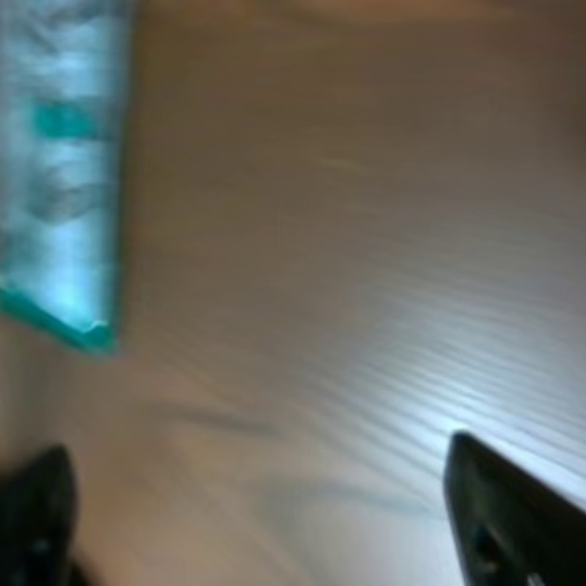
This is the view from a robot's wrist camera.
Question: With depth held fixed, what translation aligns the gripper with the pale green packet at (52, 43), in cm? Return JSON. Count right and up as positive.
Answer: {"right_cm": -11.6, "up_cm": 7.6}

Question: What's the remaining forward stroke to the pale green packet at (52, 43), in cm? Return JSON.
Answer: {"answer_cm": 26.5}

